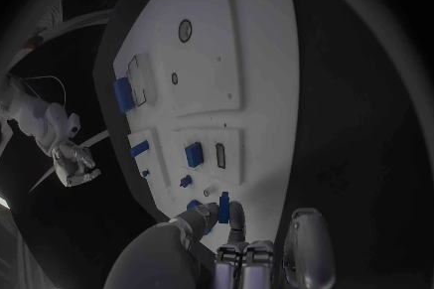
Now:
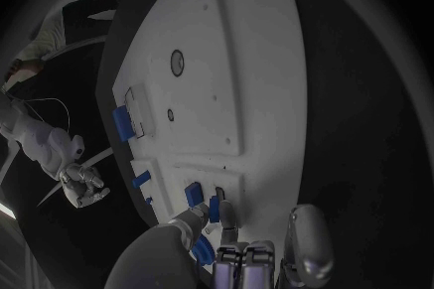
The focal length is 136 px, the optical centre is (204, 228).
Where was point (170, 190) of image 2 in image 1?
[168, 158]
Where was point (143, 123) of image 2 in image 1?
[145, 90]
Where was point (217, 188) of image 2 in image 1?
[217, 144]
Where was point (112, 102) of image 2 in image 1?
[112, 77]
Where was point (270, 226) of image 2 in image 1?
[269, 180]
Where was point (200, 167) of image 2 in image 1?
[200, 127]
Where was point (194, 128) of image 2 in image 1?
[197, 88]
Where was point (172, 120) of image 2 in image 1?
[176, 83]
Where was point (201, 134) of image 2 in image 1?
[204, 93]
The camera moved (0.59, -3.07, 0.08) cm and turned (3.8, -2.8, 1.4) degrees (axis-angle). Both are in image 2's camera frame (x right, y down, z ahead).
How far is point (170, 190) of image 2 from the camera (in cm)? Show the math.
In image 1: (168, 158)
Lens distortion: too large to triangulate
Depth by eye: about 25.3 cm
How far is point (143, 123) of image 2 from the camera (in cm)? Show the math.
In image 1: (145, 90)
Lens distortion: too large to triangulate
Depth by eye: about 17.1 cm
